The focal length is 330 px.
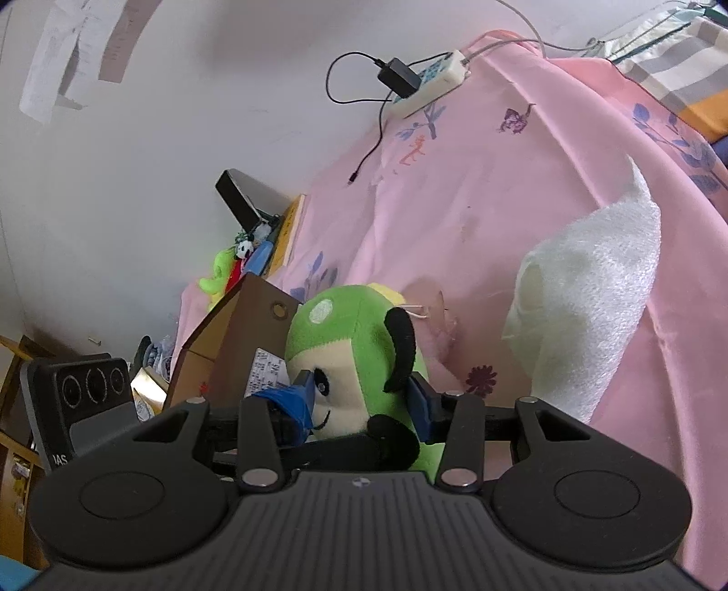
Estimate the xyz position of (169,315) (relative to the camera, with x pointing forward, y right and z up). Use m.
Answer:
(1.226, -0.794, -0.078)

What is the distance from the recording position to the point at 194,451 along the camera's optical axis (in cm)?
6.2

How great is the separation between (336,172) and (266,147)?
179 millimetres

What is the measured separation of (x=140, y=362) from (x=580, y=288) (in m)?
1.324

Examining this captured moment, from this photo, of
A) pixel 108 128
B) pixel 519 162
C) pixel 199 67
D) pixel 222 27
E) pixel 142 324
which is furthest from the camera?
pixel 142 324

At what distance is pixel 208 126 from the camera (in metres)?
0.644

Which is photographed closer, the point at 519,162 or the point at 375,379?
the point at 375,379

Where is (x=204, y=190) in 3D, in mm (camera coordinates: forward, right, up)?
(784, -412, 274)

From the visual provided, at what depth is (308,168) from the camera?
0.743m

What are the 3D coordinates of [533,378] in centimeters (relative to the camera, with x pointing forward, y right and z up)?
(15.2, 8.6, -4.2)

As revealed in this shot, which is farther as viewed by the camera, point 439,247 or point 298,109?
point 298,109

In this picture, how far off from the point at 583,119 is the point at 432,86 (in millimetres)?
316

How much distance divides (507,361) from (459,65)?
0.481 m

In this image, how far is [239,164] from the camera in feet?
2.401

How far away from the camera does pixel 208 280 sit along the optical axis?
833 mm

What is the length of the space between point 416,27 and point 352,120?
24.4 centimetres

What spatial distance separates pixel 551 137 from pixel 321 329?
26.9 cm

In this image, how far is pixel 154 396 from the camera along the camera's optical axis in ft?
3.046

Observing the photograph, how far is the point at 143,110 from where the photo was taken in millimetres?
589

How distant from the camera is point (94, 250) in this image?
946mm

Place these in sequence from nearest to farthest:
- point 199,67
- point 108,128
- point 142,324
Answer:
point 199,67, point 108,128, point 142,324

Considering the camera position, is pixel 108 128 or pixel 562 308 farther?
pixel 108 128

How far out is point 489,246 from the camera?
263 mm
